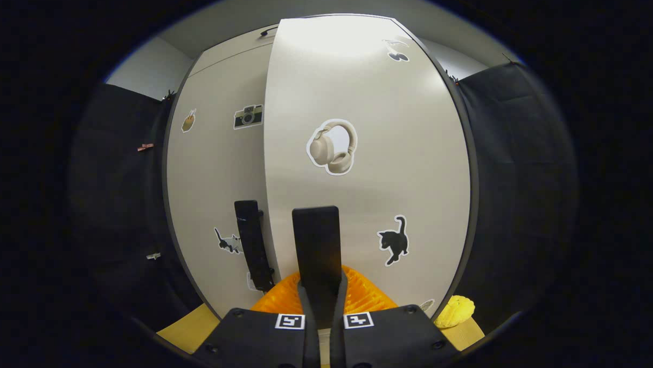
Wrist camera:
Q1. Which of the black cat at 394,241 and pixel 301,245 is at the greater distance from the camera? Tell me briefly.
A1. I'd go with the black cat at 394,241.

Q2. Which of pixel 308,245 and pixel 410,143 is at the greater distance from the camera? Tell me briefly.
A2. I'd go with pixel 410,143.

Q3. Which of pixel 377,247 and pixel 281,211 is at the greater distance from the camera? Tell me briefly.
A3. I'd go with pixel 377,247.

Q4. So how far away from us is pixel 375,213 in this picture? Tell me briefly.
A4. Maybe 170mm.

